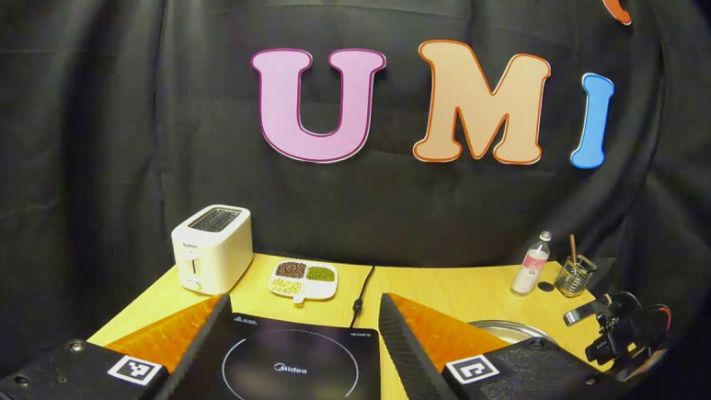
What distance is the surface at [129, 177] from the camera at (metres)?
It's 0.580 m away.
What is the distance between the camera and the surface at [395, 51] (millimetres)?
That's 562 mm.
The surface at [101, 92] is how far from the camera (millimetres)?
Looks like 448 mm.
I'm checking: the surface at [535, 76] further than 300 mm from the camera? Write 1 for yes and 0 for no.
1
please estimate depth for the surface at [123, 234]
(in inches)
The surface at [123, 234] sits about 23.1 in away.
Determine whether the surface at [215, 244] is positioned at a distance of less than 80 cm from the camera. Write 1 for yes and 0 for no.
1
